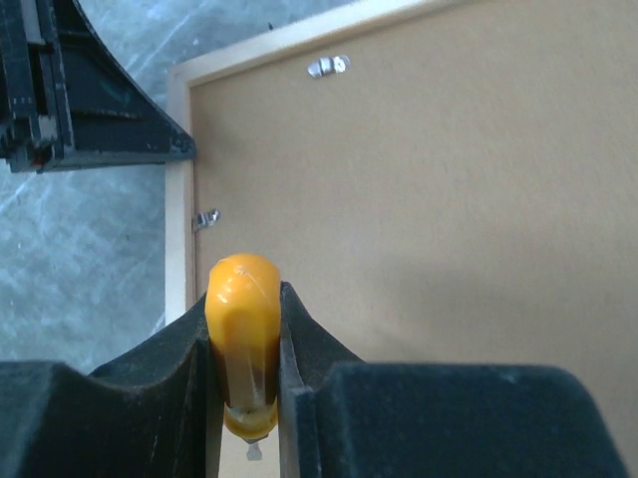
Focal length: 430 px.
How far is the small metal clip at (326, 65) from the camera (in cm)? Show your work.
Physical span ≈ 2.4 cm
Edge pixels: (308, 70), (349, 61)
Apparent span = √((349 − 308)² + (70 − 61)²) = 42 px
Distance = focal length × physical span / apparent span = 430 × 2.4 / 42 = 24.6 cm
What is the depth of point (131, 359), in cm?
8.0
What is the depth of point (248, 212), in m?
0.252
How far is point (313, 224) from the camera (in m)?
0.232
